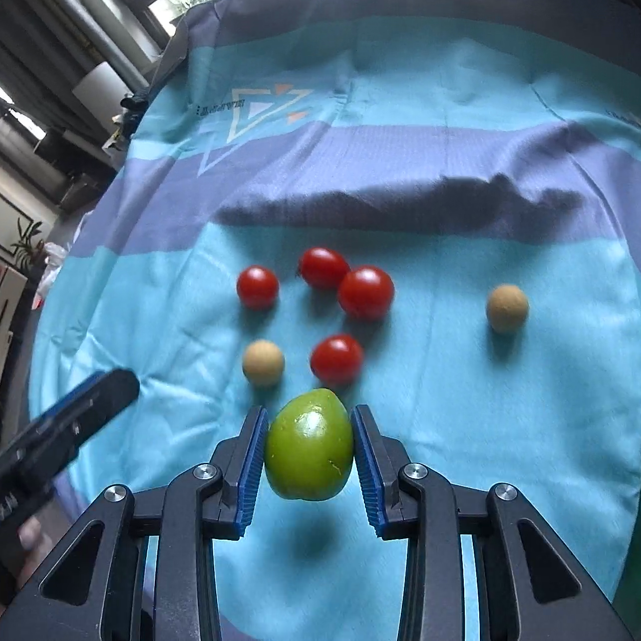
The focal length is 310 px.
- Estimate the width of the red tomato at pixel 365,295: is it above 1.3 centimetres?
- Yes
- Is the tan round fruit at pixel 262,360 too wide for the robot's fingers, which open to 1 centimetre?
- Yes
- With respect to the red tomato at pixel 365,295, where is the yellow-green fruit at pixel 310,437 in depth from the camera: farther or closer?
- Closer
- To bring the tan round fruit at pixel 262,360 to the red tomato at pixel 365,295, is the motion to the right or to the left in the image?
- Right
